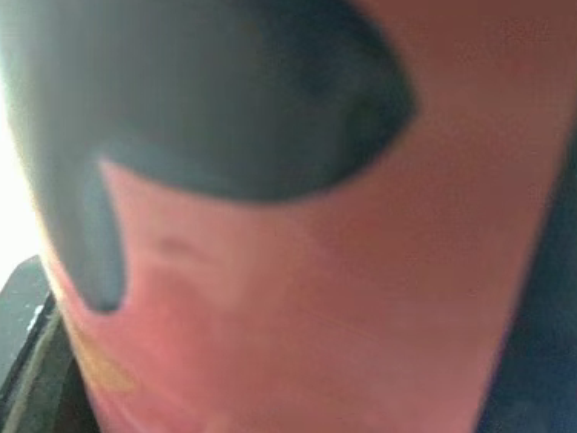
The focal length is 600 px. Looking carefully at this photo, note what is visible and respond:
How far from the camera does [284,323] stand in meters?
0.053

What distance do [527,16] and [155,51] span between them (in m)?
0.026

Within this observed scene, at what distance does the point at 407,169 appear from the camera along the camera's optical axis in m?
0.044

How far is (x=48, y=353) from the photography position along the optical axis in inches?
2.48

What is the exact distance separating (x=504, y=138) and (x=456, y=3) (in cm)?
1.0

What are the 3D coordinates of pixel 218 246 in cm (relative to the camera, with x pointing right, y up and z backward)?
(-0.6, -0.2, -5.0)

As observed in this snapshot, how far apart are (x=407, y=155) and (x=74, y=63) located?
27mm

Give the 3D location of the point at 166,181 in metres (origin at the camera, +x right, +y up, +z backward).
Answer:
(-0.010, 0.003, -0.049)

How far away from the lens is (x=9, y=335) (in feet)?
0.210

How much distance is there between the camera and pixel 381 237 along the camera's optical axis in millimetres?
47

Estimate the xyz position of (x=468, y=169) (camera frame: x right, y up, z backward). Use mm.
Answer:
(13, 3, -43)

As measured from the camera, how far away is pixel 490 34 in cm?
3.9

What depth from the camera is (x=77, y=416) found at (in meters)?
0.063

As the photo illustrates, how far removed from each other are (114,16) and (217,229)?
0.018m

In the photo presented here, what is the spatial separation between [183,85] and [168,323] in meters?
0.023

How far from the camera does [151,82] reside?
0.045 metres

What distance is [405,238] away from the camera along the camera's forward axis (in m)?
0.047
